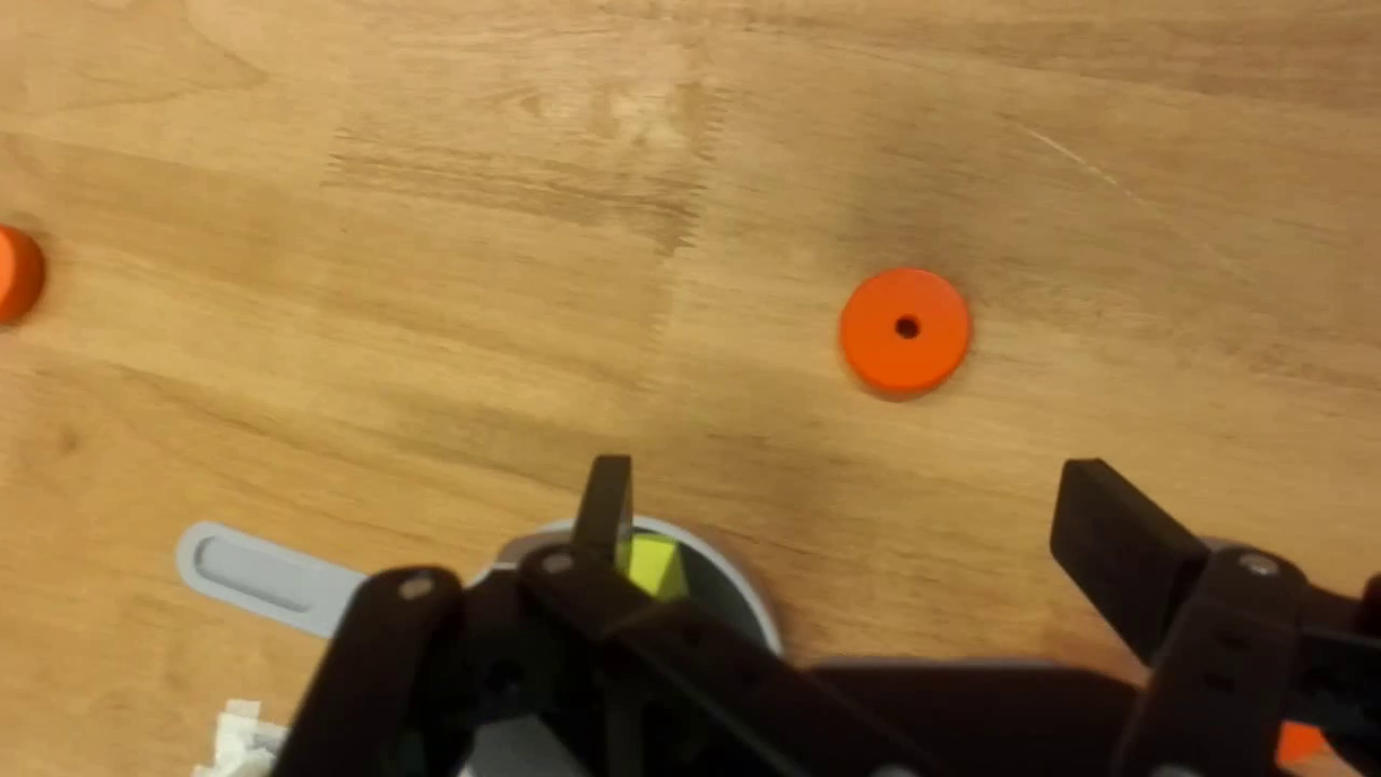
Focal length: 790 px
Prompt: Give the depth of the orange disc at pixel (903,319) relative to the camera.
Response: 0.235 m

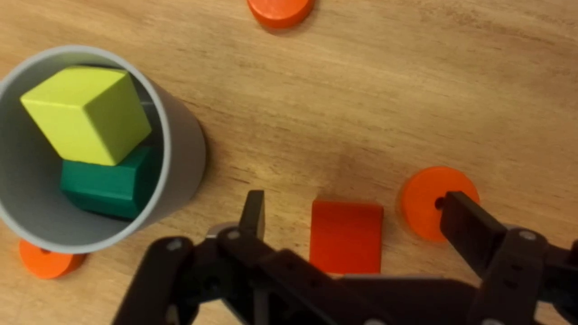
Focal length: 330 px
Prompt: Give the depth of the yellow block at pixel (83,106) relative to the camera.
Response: 0.129 m

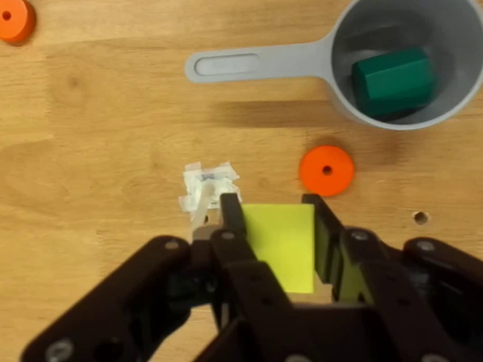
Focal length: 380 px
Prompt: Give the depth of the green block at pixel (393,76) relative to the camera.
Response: 0.235 m

